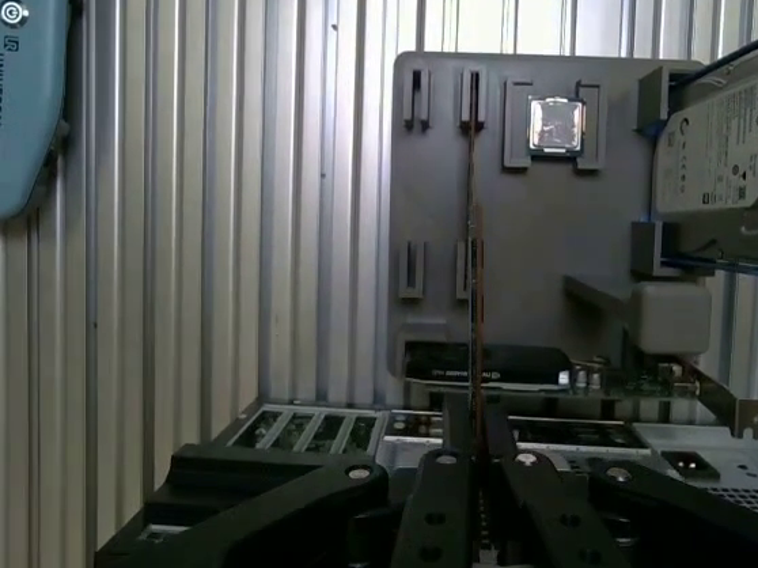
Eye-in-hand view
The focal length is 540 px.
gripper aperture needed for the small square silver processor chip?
Roughly 3.5 cm.
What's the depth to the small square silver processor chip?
The camera is 33.6 cm from the small square silver processor chip.
